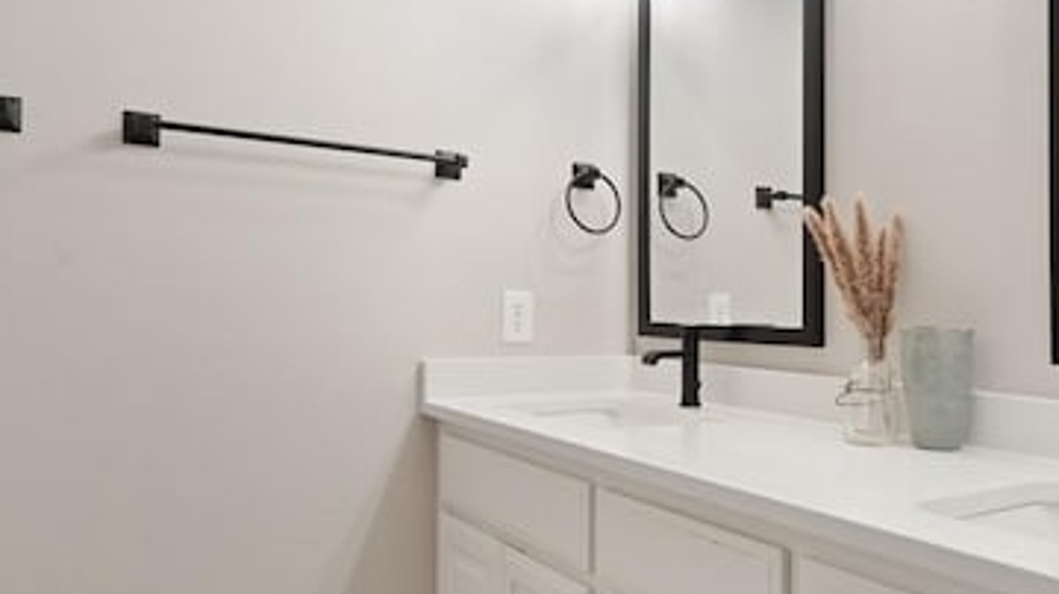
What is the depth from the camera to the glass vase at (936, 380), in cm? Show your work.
Edges: (937, 326), (936, 451)
Actual size parallel to the image plane ≈ 19.3 cm
Size in the image = √((937 − 936)² + (451 − 326)²) = 125 px
Focal length ≈ 920 px
Depth = focal length × actual size ÷ size in the image = 920 × 19.3 ÷ 125 = 142.0 cm
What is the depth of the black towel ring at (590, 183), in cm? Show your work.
Edges: (593, 164), (593, 236)
Actual size parallel to the image plane ≈ 17.3 cm
Size in the image = 236 − 164 = 72 px
Depth = focal length × actual size ÷ size in the image = 920 × 17.3 ÷ 72 = 221.1 cm
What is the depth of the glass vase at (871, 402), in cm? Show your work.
Edges: (868, 359), (868, 445)
Actual size parallel to the image plane ≈ 14.1 cm
Size in the image = 445 − 359 = 86 px
Depth = focal length × actual size ÷ size in the image = 920 × 14.1 ÷ 86 = 150.8 cm
